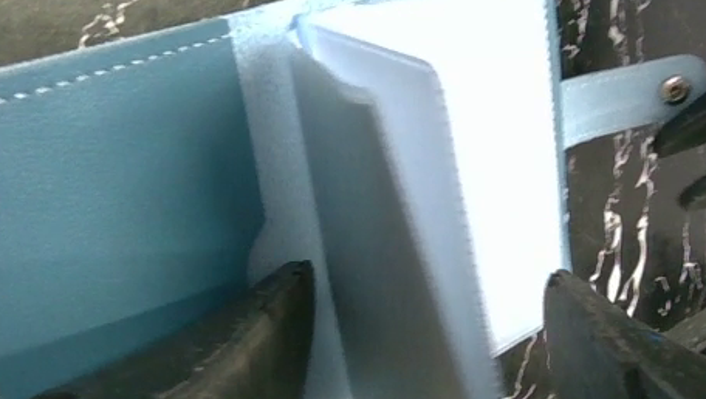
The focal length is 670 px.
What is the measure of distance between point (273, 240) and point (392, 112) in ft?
0.136

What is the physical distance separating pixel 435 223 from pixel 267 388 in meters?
0.040

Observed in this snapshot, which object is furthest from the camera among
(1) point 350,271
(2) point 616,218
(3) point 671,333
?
(3) point 671,333

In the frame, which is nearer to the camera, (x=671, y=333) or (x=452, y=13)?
(x=452, y=13)

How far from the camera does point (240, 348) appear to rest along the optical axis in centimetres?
10.1

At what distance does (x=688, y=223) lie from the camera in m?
0.274

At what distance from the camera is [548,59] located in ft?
0.564

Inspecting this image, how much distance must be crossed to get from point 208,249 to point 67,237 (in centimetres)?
2.6

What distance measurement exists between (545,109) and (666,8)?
9.7 centimetres

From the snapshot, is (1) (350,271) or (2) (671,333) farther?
(2) (671,333)

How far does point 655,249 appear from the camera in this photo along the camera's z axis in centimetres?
26.1

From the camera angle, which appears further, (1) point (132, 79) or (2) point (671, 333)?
(2) point (671, 333)

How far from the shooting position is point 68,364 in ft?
0.401

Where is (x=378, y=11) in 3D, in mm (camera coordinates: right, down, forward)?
(6, -39, 141)

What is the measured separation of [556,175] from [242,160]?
0.305ft

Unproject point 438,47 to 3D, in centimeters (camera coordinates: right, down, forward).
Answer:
(1.9, -3.4, 14.8)

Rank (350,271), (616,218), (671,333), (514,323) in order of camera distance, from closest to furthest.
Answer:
(350,271), (514,323), (616,218), (671,333)

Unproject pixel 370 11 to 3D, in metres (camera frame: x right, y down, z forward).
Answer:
(0.004, -0.039, 0.140)

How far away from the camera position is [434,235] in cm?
12.0

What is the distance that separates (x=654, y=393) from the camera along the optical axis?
0.075 metres

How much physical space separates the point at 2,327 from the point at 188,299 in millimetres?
31

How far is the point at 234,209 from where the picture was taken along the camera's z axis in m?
0.136

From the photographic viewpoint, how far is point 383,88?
0.119 metres
